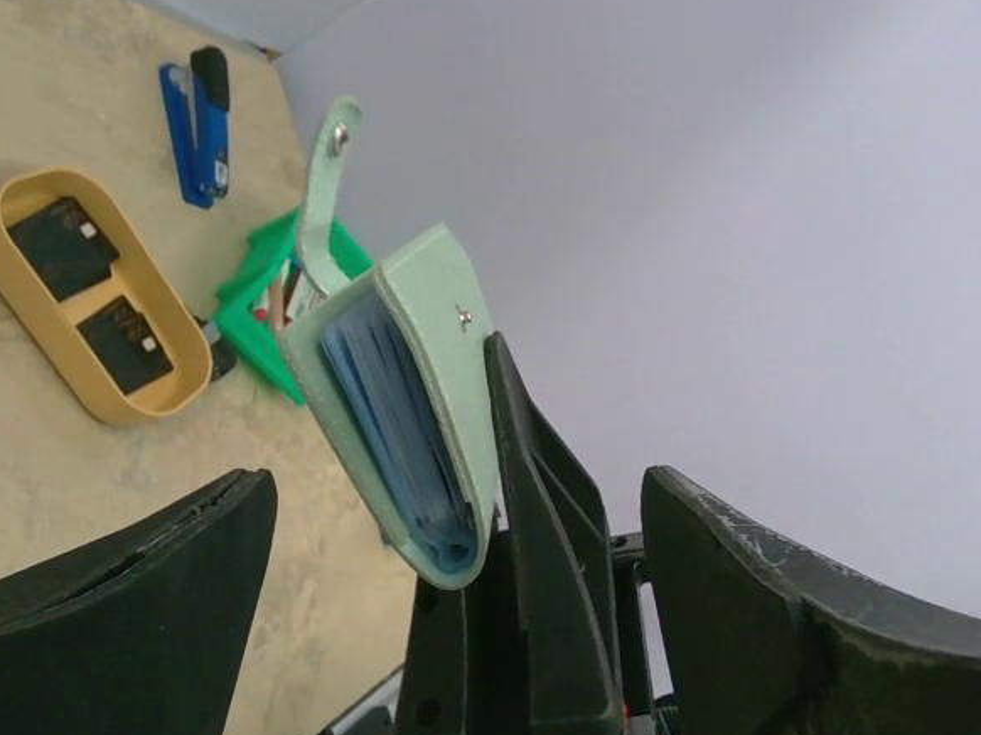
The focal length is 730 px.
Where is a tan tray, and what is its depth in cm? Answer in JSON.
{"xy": [137, 282], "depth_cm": 56.8}
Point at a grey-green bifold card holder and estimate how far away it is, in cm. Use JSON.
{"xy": [385, 344], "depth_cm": 16.7}
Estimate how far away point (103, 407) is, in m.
0.503
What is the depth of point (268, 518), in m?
0.144
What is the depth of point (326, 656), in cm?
64.6
